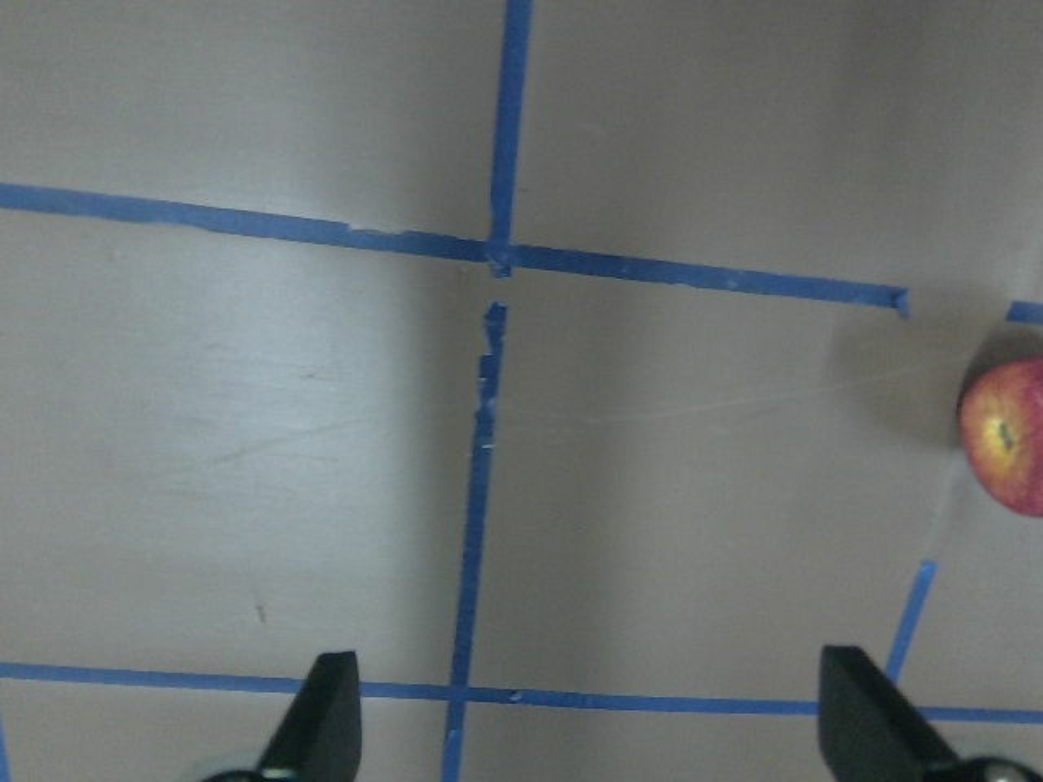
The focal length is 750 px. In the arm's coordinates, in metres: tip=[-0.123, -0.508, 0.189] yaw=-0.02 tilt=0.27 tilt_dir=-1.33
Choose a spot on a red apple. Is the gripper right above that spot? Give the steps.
Red apple: at (1001, 406)
Going straight down, the gripper lands at: (522, 366)
Error right in the image ≈ 0.221 m
Error up in the image ≈ -0.021 m
Image right, in the arm's axes = (cos(yaw), sin(yaw)) = (cos(-0.02), sin(-0.02)) = (1.000, -0.020)
Image up, in the arm's axes = (-sin(yaw), cos(yaw)) = (0.020, 1.000)
Move = error right × image right + error up × image up = 0.221 × (1.000, -0.020) + (-0.021) × (0.020, 1.000) = (0.221, -0.025) m
Target = tip + move = (-0.123, -0.508) + (0.221, -0.025) = (0.098, -0.533) m
Distance to move = √(0.221² + (-0.025)²) = 0.222 m
Lined up (within 0.02 m)? 0.222 ≥ 0.02, so no
